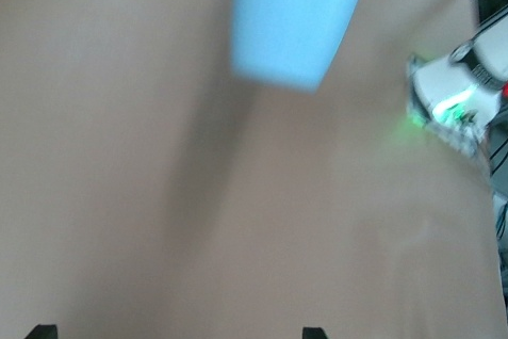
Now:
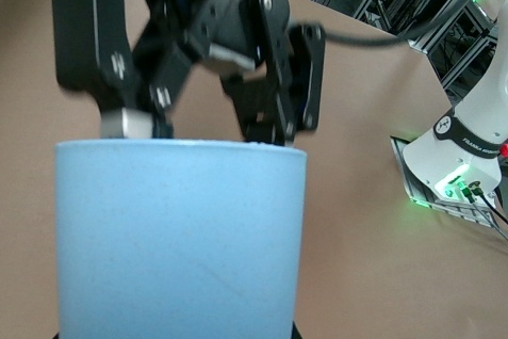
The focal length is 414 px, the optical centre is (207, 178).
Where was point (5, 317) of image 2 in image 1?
[54, 112]
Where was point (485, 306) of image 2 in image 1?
[441, 213]
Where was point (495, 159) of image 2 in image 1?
[496, 95]
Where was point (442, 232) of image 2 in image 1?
[426, 148]
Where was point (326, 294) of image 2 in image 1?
[313, 167]
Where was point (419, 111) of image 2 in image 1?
[443, 40]
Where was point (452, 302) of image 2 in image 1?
[415, 202]
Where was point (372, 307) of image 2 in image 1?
[348, 187]
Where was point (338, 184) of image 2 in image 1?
[348, 84]
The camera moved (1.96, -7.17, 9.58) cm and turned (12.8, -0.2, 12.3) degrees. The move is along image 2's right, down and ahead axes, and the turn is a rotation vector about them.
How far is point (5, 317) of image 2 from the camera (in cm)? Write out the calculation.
Same point in image 1: (54, 112)
Lens distortion: small
With the camera's turn undone = (54, 112) rotated by (-12.8, 0.2, -12.3) degrees = (55, 238)
Parallax in y = 238 - 317 = -79 px
Pixels from centre = 238 - 178 = 60 px
Depth = (focal length × move down - pixels from centre × move ahead) / parallax = (414 × (-7.17) - 60 × 9.58) / (-79) = (-2968.38 - 574.8) / (-79) = -3543.18 / (-79) = 44.9 cm
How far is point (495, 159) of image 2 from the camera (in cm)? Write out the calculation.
Same point in image 1: (496, 95)
Lens distortion: small
With the camera's turn undone = (496, 95) rotated by (-12.8, 0.2, -12.3) degrees = (474, 130)
Parallax in y = 130 - 159 = -29 px
Pixels from centre = 130 - 178 = -48 px
Depth = (focal length × move down - pixels from centre × move ahead) / parallax = (414 × (-7.17) - (-48) × 9.58) / (-29) = (-2968.38 - (-459.84)) / (-29) = -2508.54 / (-29) = 86.5 cm
